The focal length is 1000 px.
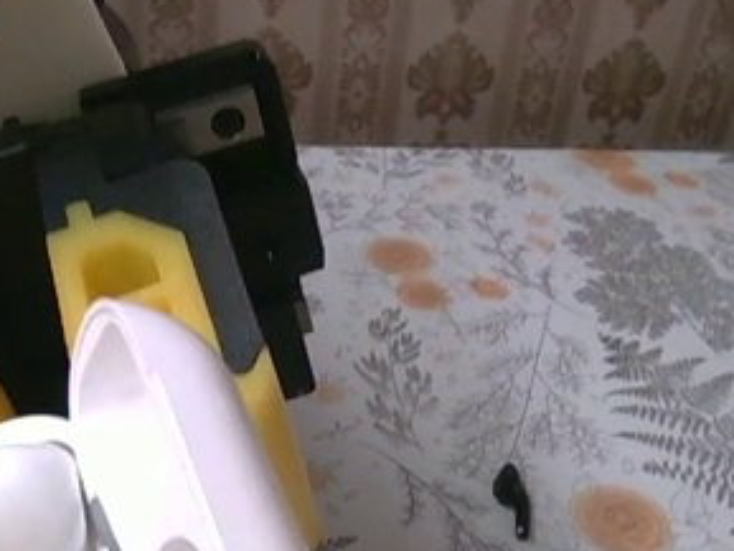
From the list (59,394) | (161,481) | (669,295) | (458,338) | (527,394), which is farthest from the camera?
(669,295)

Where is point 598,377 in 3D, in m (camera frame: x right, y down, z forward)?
(0.114, 0.051, 0.502)

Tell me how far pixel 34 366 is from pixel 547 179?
1.797 feet

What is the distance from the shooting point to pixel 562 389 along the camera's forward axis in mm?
490

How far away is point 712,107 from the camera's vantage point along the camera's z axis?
842 millimetres

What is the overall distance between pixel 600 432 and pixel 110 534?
0.389 m

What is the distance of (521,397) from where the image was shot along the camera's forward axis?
0.480 metres

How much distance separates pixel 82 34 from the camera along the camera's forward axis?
167 mm

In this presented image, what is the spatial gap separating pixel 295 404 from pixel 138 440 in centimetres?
35.7

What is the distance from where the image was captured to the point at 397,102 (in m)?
0.778

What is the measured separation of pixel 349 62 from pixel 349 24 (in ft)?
0.093

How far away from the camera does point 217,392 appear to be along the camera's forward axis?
0.322ft

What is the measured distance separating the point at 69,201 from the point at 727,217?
59.1 centimetres

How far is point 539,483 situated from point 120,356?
1.148 feet

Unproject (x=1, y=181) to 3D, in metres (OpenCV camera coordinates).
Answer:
(-0.060, -0.015, 0.158)

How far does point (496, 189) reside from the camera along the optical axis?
0.668 metres

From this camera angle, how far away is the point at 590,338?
53.0cm

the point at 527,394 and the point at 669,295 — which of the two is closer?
the point at 527,394

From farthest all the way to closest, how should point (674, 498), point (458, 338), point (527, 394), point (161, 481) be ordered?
point (458, 338) > point (527, 394) > point (674, 498) > point (161, 481)

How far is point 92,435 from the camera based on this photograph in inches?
4.30

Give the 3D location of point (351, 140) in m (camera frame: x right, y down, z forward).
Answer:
(-0.013, -0.105, 0.786)

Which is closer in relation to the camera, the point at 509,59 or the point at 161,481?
the point at 161,481

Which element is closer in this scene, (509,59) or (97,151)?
(97,151)
